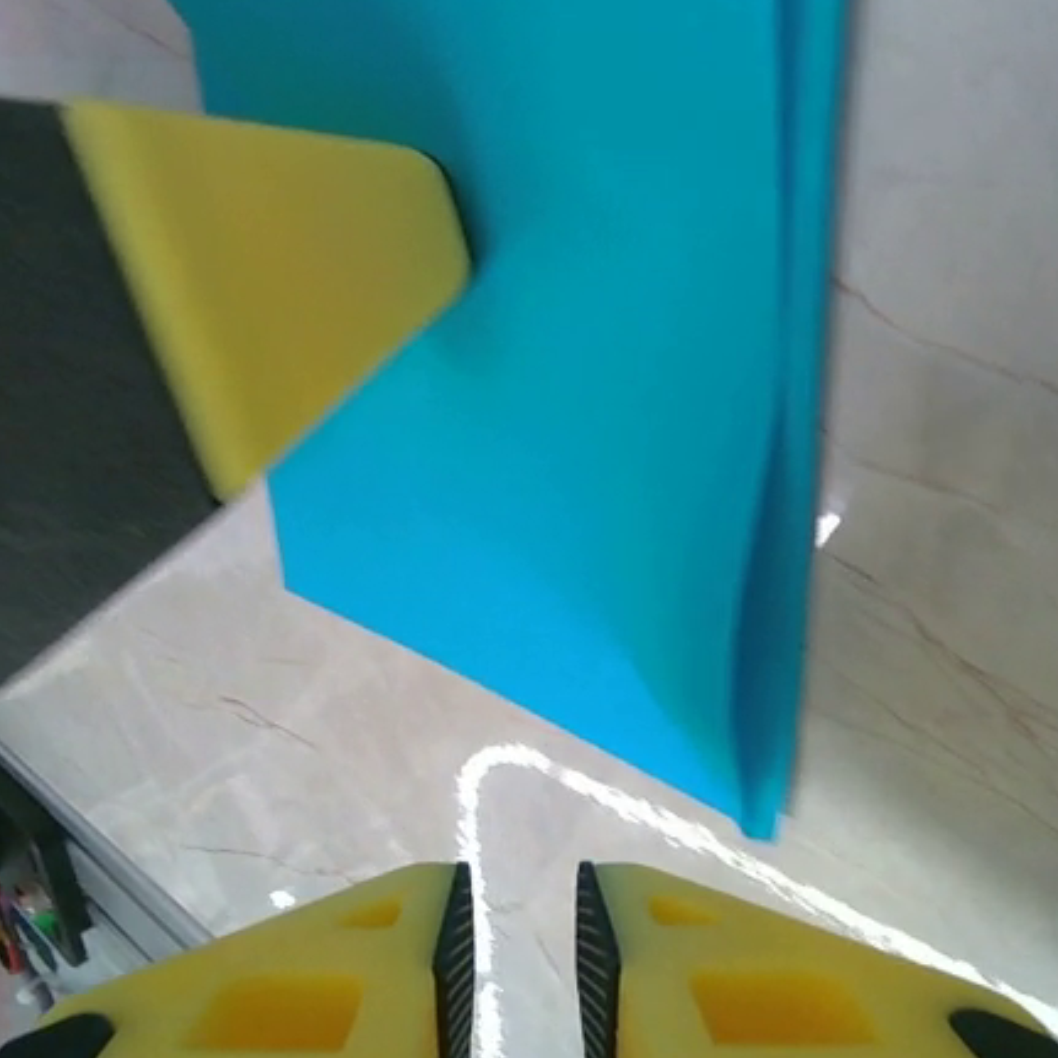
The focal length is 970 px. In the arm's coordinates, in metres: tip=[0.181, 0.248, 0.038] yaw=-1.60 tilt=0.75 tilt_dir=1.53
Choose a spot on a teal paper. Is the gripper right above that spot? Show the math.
Teal paper: at (560, 499)
Spot straight below the gripper: (702, 758)
Gap right in the picture ~ -0.022 m
Gap up in the picture ~ 0.028 m
Picture right, in the arm's axes = (cos(yaw), sin(yaw)) = (cos(-1.60), sin(-1.60)) = (-0.029, -1.000)
Picture up, in the arm's axes = (-sin(yaw), cos(yaw)) = (1.000, -0.029)
Move = gap right * picture right + gap up * picture up = -0.022 * (-0.029, -1.000) + 0.028 * (1.000, -0.029) = (0.029, 0.021) m
New position = tip + move = (0.181, 0.248) + (0.029, 0.021) = (0.210, 0.269) m
Length of the move = sqrt(0.029**2 + 0.021**2) = 0.036 m
Lined up (within 0.02 m)? 0.036 >= 0.02, so no
